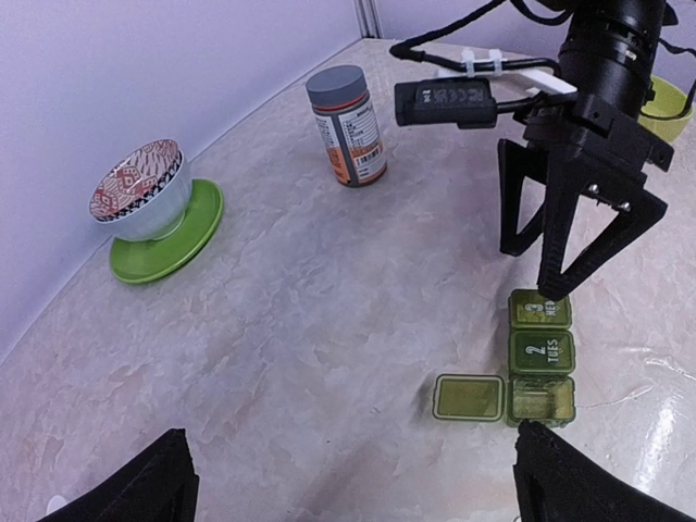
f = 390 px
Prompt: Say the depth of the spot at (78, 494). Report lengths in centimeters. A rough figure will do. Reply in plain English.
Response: The spot at (78, 494) is at a depth of 22 cm.

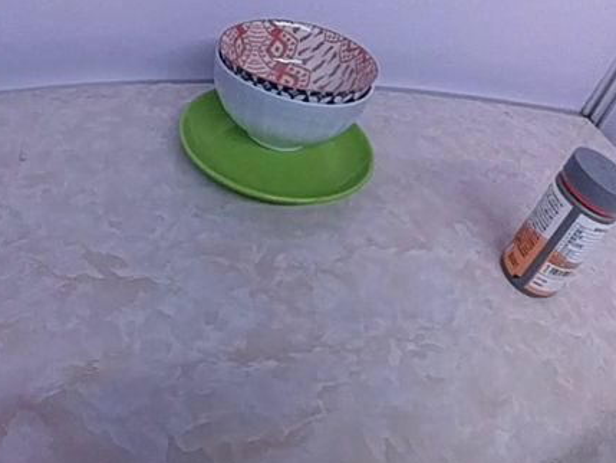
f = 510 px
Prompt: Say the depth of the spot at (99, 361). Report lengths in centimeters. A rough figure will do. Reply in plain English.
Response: The spot at (99, 361) is at a depth of 24 cm.

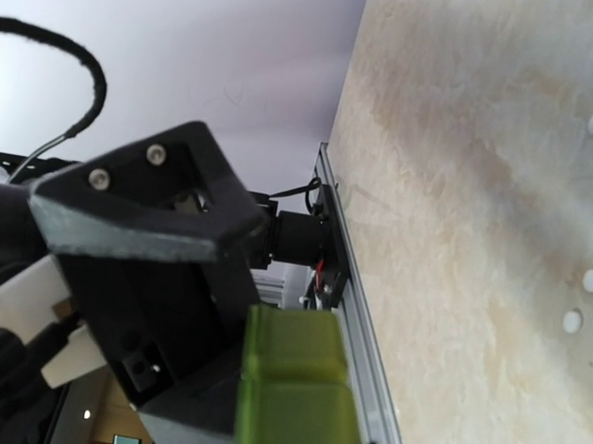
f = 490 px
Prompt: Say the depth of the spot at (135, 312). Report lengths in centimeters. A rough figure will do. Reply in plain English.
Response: The spot at (135, 312) is at a depth of 17 cm.

